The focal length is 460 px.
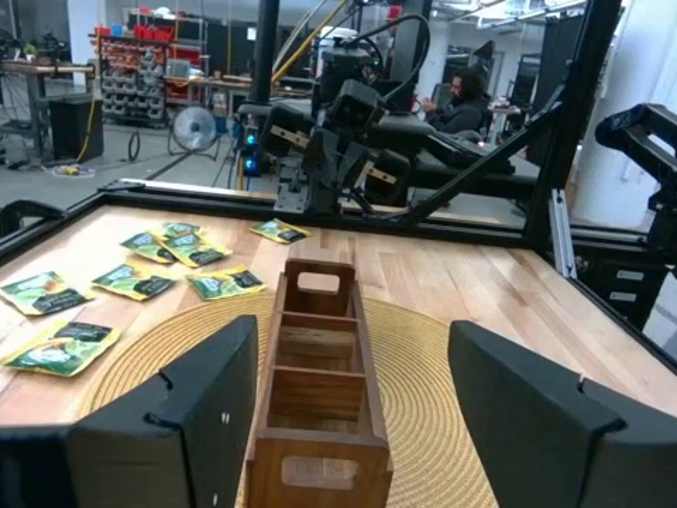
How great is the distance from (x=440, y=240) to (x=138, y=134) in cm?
345.3

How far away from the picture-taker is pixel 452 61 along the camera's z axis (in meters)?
3.183

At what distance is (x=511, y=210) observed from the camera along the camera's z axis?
0.779 metres

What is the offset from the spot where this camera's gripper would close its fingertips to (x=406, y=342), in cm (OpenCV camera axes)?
(5.7, 6.0, 31.0)

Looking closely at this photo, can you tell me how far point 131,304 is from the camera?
0.383m

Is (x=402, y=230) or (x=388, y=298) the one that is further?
(x=402, y=230)

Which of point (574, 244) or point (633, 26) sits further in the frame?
point (633, 26)

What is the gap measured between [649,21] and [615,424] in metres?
3.895

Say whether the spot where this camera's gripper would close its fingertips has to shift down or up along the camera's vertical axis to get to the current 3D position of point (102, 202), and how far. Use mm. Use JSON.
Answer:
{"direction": "up", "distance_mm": 88}

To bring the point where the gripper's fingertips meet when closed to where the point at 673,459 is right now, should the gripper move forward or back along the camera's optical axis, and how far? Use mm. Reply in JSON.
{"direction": "back", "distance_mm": 60}

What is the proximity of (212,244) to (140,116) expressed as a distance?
3.634 m

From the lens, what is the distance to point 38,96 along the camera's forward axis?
9.840 feet

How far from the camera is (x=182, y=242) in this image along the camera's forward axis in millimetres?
498

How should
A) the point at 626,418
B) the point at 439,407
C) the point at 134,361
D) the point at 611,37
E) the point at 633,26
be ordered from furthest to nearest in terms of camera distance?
the point at 633,26
the point at 611,37
the point at 439,407
the point at 134,361
the point at 626,418

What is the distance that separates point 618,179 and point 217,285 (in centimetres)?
289.8

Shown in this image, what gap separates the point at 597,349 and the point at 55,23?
4.640 m

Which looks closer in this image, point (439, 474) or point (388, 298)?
point (439, 474)

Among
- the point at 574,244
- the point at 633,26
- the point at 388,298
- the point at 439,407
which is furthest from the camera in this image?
the point at 633,26

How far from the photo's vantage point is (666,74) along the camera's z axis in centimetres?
300.4

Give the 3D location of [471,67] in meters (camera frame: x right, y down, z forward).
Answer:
(0.888, -1.251, 3.100)

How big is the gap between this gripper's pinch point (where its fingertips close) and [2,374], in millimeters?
300

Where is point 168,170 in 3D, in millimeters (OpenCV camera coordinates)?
(-1192, -586, 3147)

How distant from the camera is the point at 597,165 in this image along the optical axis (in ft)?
9.126

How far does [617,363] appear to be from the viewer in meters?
0.431

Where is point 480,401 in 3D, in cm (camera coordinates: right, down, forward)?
(2.8, 2.9, 9.2)

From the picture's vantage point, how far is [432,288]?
0.519 m

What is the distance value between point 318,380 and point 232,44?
385.8cm
